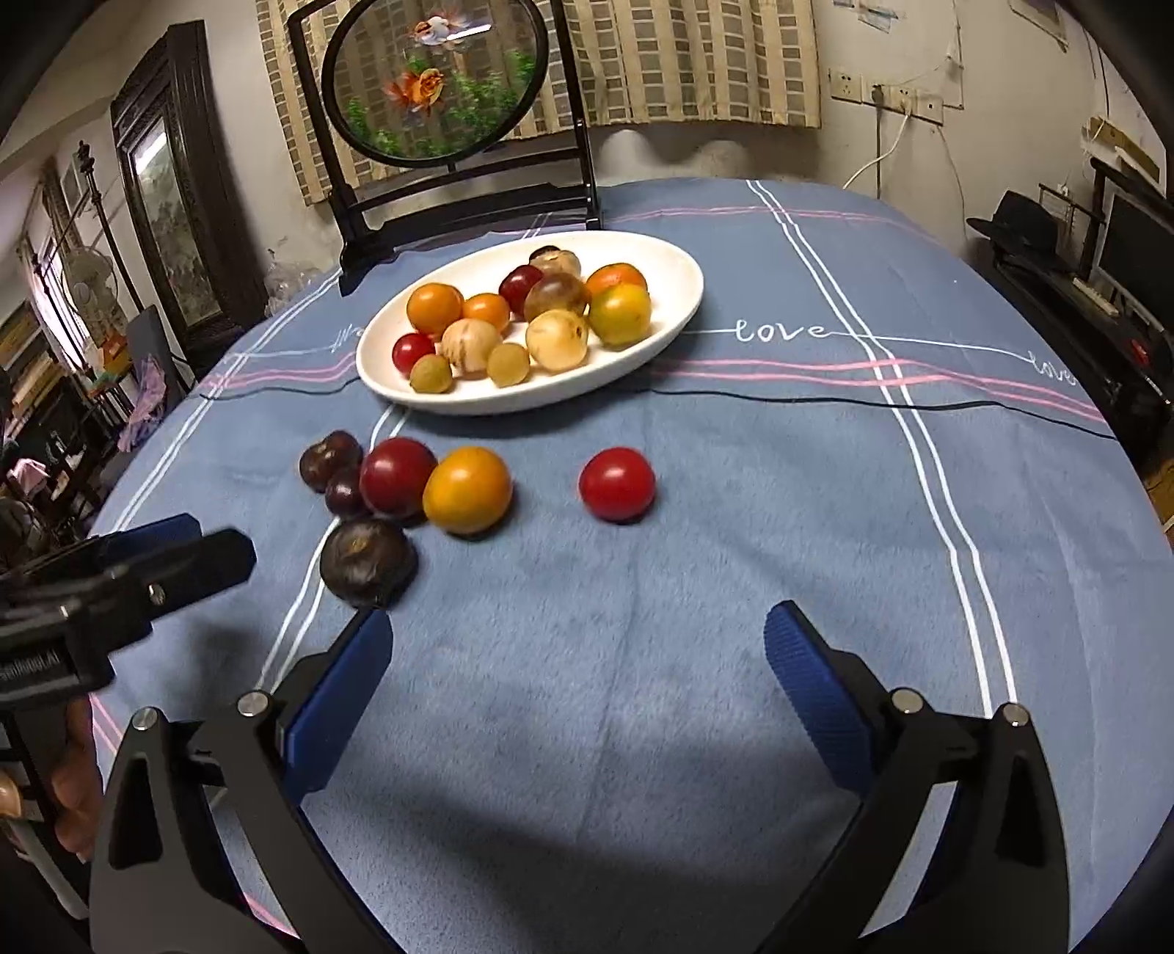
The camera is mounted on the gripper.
Prompt: camera frame: the location of the red fruit seen at (393, 475) relative to the small red tomato seen at (617, 481), as left/right, up/down, forward/back distances?
Response: 101 millimetres left, then 3 millimetres up, then 13 millimetres forward

Prompt: which way does the orange tomato seen at (434, 306) need to move to get to the small red tomato seen at (617, 481)? left or right?
Response: right

Prompt: From the camera's viewpoint, does the small red tomato seen at (617, 481) sit closer or farther than the orange tomato seen at (434, 306)?
Response: closer

Prompt: Quick check: is the small red tomato seen at (617, 481) too wide for fingers that open to 50 millimetres?
Response: nope

Prompt: Which vertical direction in the image is the orange tomato seen at (434, 306) from the small red tomato seen at (617, 481)? Answer up or down.
Response: up

